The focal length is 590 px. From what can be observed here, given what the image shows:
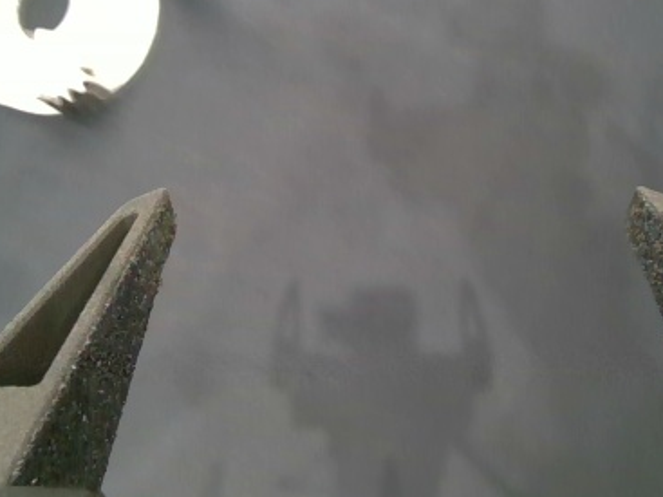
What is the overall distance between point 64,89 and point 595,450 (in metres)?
0.391

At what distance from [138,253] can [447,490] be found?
1.008 feet

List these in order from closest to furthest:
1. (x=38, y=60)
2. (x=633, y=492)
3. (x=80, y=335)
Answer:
(x=80, y=335)
(x=633, y=492)
(x=38, y=60)

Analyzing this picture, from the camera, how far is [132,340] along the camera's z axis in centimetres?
10.5

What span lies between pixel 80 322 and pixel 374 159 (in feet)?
0.961

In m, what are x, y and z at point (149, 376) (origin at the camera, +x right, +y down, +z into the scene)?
(-0.114, 0.080, 0.371)

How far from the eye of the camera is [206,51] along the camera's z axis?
0.377 meters

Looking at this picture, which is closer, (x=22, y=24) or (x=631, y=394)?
(x=631, y=394)

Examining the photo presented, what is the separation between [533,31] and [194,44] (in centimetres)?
21.6

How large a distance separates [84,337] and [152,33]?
33.4 centimetres

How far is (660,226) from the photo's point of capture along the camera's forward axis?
0.357 feet

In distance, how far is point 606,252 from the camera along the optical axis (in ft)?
1.156

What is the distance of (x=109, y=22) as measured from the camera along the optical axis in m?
0.374

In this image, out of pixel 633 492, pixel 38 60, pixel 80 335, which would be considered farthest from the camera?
pixel 38 60

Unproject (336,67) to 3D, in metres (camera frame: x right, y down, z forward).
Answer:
(0.004, -0.115, 0.370)

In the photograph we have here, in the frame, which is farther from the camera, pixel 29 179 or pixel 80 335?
pixel 29 179

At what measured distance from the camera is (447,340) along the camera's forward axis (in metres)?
0.358

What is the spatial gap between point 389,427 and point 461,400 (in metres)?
0.047

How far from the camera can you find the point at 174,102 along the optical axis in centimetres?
37.7

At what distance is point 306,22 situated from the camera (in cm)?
37.2

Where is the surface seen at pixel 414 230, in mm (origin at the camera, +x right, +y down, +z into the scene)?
(52, -11, 362)

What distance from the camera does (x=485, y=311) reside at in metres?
0.357

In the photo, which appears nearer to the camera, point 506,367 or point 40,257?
point 506,367
